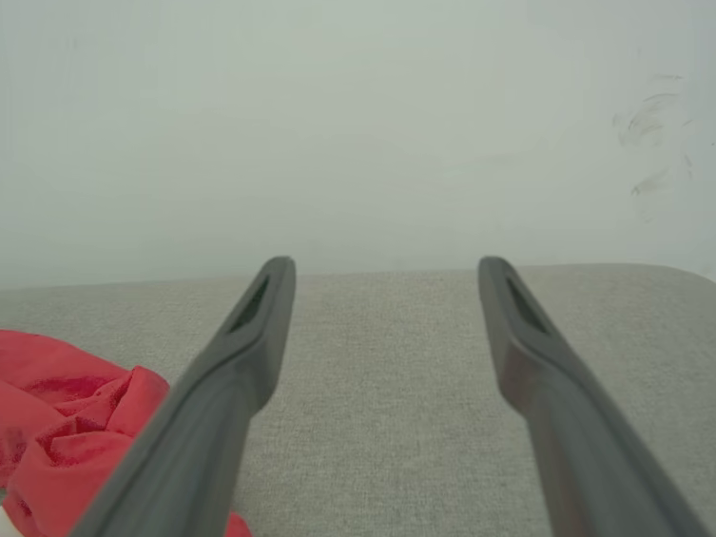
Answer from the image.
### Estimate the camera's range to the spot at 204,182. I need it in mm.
666 millimetres

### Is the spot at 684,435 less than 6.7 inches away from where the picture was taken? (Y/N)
N

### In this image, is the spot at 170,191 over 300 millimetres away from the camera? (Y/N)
Y

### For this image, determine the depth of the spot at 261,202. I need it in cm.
67.4 centimetres

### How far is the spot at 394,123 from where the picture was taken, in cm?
60.9 centimetres

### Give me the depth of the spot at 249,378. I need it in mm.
85 millimetres

